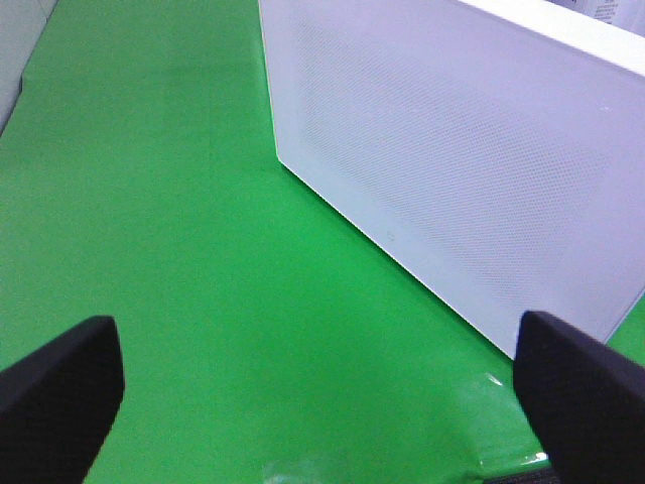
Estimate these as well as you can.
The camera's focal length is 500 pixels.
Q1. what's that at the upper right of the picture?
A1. it's a pale greyish-lavender panel or box side with a finely dotted surface.

Q2. depth from camera for pixel (110,407)
Report lengths in centimeters. Return JSON.
A2. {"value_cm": 11.4}

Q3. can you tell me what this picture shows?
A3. a close-up from a gripper camera with two dark fingertips at the lower edges, over a plain green surface with a pale, finely dotted boxy object standing on it.

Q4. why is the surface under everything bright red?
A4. it isn't red, the surface is bright green.

Q5. Need depth of pixel (420,48) from the camera. Report lengths in centimeters. Return JSON.
A5. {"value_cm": 30.8}

Q6. Find the depth of the point located at (454,171). Report lengths in centimeters. Return JSON.
A6. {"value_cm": 33.6}

Q7. Am I right that pixel (211,364) is closer to the camera than pixel (54,261), or not? Return JSON.
A7. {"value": true}

